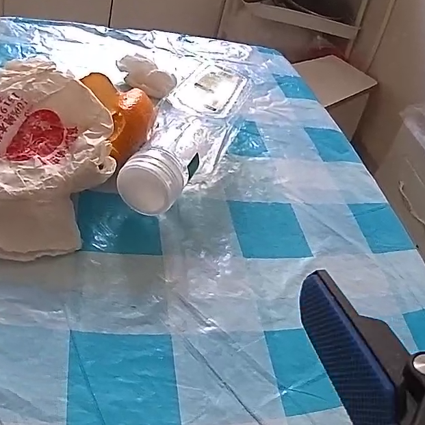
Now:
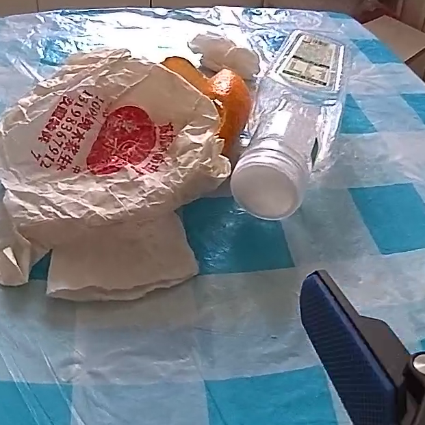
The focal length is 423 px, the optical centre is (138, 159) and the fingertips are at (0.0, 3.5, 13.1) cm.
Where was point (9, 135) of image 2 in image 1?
out of view
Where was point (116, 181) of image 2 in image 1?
[24, 167]
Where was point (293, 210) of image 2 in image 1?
[165, 209]
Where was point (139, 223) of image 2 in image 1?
[38, 202]
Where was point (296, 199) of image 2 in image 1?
[168, 200]
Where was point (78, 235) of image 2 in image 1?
out of view
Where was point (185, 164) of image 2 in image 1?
[78, 160]
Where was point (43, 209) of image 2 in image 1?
out of view
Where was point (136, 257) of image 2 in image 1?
[32, 229]
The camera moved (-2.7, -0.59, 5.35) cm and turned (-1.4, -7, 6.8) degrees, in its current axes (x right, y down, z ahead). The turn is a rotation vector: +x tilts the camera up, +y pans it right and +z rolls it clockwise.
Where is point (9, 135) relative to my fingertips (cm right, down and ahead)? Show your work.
Same point in image 1: out of view, so can't triangulate
Depth ≈ 23.8 cm
Right of the camera ≈ -7.5 cm
Down from the camera ≈ -1.4 cm
Offset = (right, down, depth) - fingertips = (-7.5, -1.4, 23.8) - (0.0, 3.5, 13.1) = (-7.5, -4.9, 10.7) cm
Would the fingertips close on that exact spot? no
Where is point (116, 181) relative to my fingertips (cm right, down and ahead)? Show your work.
Same point in image 1: (24, 167)
Lens distortion: too large to triangulate
Depth ≈ 20.7 cm
Right of the camera = (x - centre x) × depth / focal length = (116 - 138) × 20.7 / 423 = -1.1 cm
Down from the camera = (y - centre y) × depth / focal length = (181 - 159) × 20.7 / 423 = 1.1 cm
Offset = (right, down, depth) - fingertips = (-1.1, 1.1, 20.7) - (0.0, 3.5, 13.1) = (-1.1, -2.4, 7.6) cm
Would the fingertips close on that exact spot? no
